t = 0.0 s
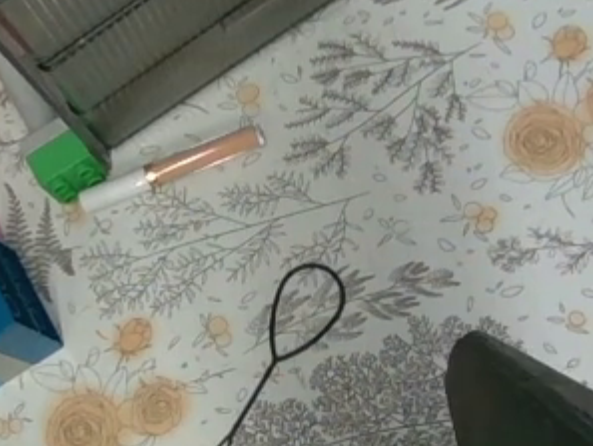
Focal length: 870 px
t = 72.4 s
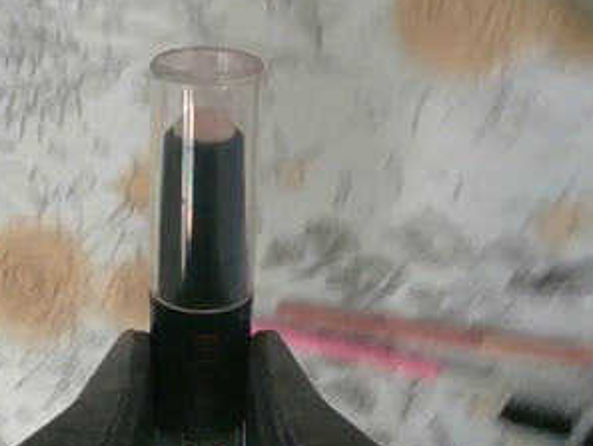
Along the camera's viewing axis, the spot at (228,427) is 13.7 centimetres out.
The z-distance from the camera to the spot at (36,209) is 29.3 centimetres.
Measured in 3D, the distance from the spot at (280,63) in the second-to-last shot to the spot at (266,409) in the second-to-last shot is 19.0 centimetres.
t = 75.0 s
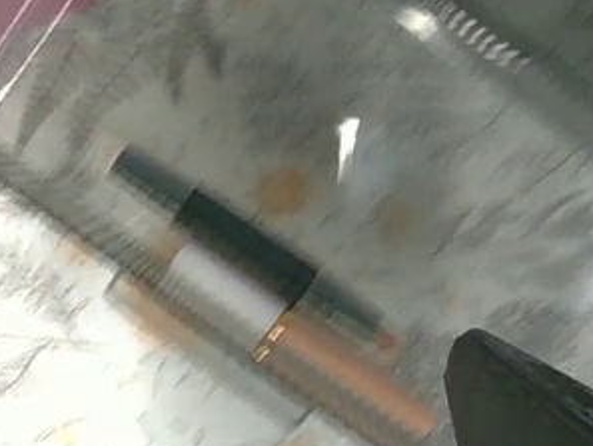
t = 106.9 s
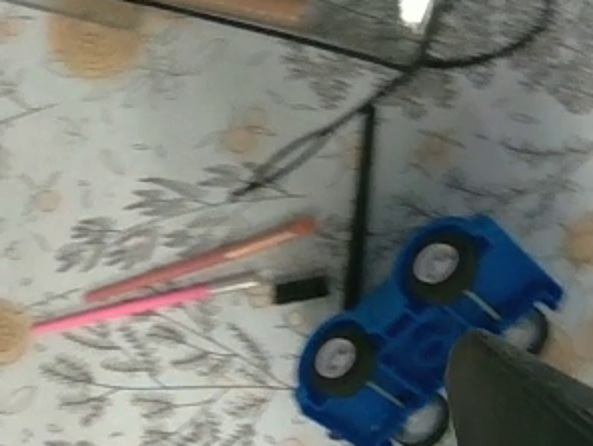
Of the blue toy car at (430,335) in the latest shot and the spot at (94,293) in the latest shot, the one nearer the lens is the blue toy car at (430,335) in the latest shot.
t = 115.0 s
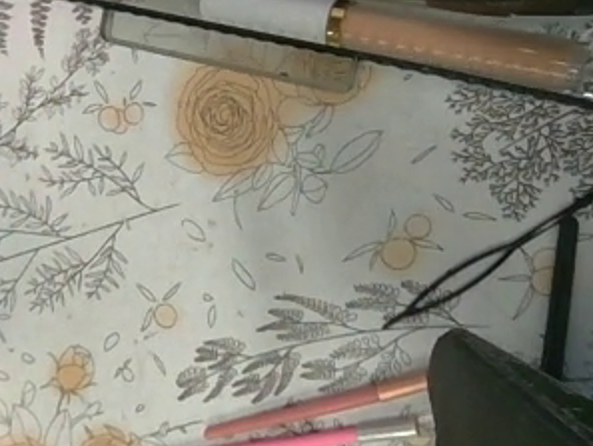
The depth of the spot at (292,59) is 30.0 centimetres.
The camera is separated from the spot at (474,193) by 28.3 centimetres.
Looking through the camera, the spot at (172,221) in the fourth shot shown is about 35.9 centimetres away.
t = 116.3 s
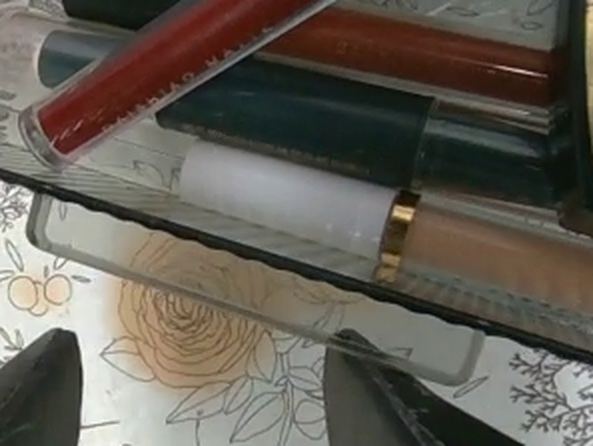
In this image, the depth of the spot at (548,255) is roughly 14.4 centimetres.
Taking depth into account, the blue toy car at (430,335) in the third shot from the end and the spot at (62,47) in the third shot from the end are 19.1 centimetres apart.
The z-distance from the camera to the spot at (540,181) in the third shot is 34.9 centimetres.
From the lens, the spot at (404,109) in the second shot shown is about 29.3 centimetres away.
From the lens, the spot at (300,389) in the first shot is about 43.1 centimetres away.
